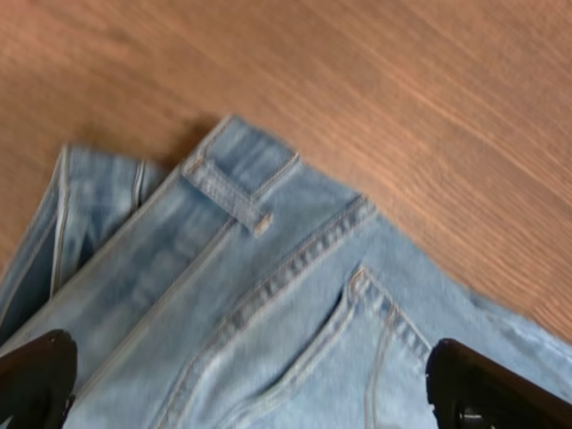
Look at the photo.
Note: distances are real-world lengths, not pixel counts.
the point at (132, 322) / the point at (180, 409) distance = 0.056 m.
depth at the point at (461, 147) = 0.263 m.
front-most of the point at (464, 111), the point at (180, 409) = The point at (180, 409).
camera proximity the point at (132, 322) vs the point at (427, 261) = The point at (132, 322).
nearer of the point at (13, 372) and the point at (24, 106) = The point at (13, 372).
